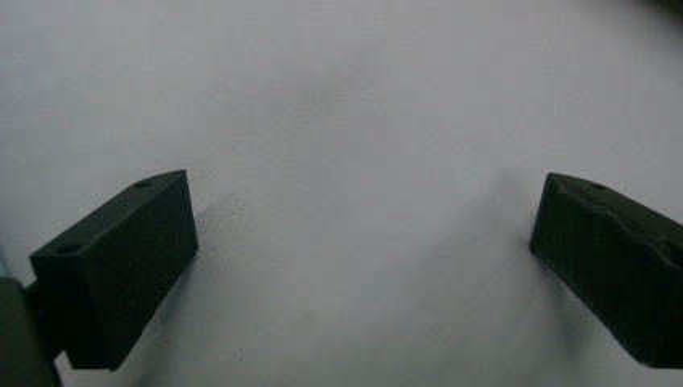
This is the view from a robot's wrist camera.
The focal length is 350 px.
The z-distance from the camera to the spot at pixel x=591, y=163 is 4 inches.
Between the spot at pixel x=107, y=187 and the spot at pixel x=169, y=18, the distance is 3 inches.
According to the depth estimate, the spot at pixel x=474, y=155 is 4 inches from the camera.
